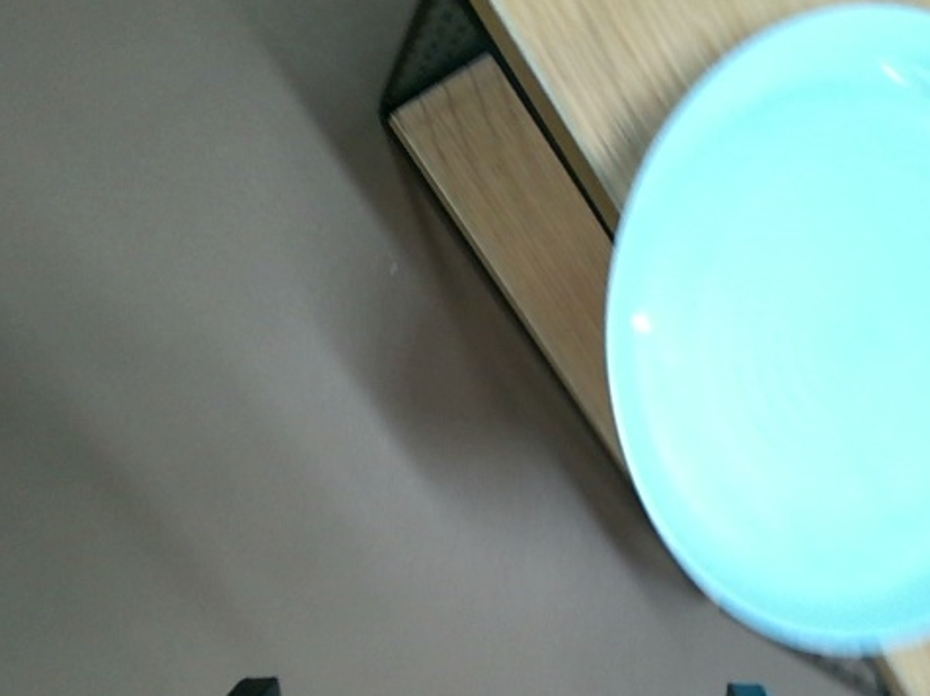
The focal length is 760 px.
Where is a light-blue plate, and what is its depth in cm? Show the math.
Pixel: (864, 283)
Edge pixels: (862, 4), (862, 652)
Span in pixels = 652 - 4 = 648 px
Physical span ~ 18.9 cm
Depth = focal length * physical span / span in pixels = 760 * 18.9 / 648 = 22.2 cm
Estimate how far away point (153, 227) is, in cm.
31.1
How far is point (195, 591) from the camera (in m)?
0.330
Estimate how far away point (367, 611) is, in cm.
35.6
